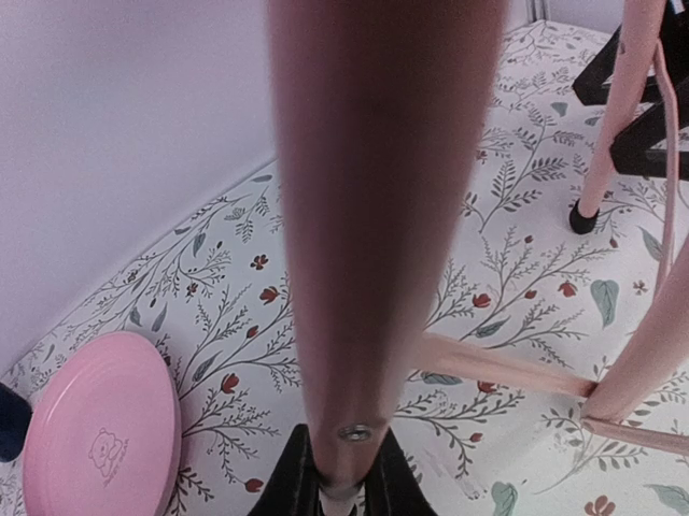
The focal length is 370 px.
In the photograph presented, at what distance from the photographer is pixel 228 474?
0.189m

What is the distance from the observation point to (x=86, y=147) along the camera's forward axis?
0.322m

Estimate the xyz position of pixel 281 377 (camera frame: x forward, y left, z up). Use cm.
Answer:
(22.4, 3.8, -8.0)

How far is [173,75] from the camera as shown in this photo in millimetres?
335

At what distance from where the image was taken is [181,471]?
7.76 inches

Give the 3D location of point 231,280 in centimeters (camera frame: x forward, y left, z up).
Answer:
(30.2, 9.3, -2.3)

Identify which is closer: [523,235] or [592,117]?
[523,235]

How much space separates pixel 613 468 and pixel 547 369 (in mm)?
66

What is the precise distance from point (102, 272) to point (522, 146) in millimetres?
486

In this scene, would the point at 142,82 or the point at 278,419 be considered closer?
the point at 278,419

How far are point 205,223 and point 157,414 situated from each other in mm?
214

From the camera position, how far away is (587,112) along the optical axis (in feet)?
0.955

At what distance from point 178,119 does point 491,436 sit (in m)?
0.406

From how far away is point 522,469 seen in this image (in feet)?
0.466

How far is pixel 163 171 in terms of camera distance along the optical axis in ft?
1.256

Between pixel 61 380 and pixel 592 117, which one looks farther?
pixel 592 117

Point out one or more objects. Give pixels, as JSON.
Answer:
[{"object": "leg", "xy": [377, 215]}]

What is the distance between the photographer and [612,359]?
0.515 ft
